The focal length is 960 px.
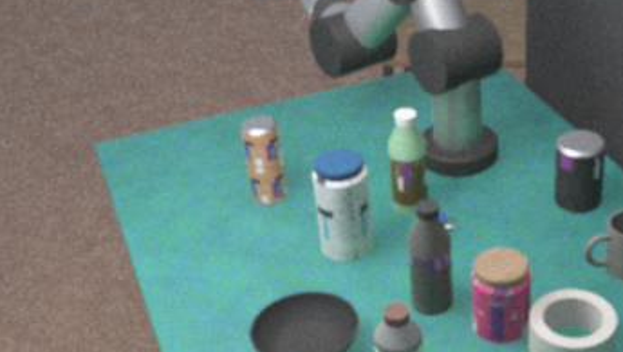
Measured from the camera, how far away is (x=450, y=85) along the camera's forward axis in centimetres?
145.2

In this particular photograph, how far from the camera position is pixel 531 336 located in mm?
1167

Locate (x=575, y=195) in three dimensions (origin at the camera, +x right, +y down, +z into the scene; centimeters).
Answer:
(39.1, 3.0, 140.0)

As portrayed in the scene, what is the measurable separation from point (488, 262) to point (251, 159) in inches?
17.87

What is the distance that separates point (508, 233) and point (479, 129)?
8.46 inches

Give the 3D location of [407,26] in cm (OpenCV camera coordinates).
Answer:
(25.8, -40.9, 262.1)

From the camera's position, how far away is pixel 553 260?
133.4 centimetres

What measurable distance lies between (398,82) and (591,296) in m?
0.757

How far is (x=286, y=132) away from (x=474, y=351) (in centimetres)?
64.4

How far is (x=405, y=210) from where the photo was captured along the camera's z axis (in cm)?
146.7

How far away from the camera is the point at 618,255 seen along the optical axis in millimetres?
1261

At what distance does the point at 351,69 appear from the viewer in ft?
5.266

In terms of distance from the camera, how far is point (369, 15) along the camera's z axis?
1543 millimetres

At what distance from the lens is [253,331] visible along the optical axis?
4.058 ft
